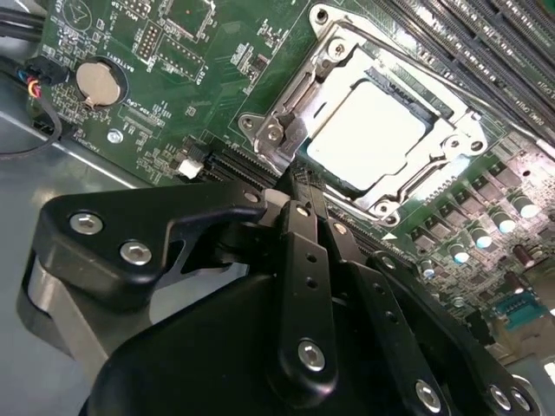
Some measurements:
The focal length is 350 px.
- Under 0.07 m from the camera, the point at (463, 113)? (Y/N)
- N
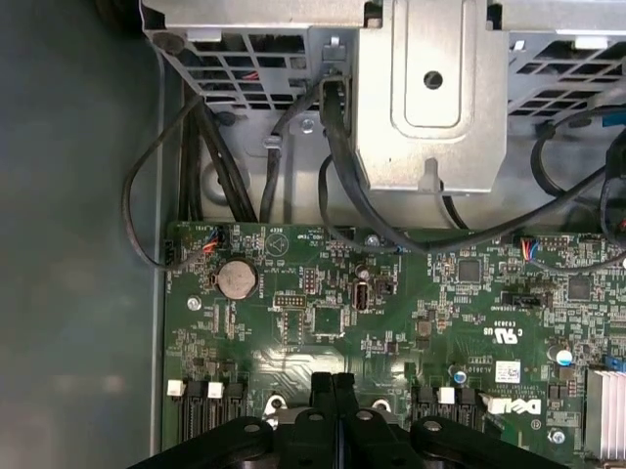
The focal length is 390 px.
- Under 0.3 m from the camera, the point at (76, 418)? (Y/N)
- Y
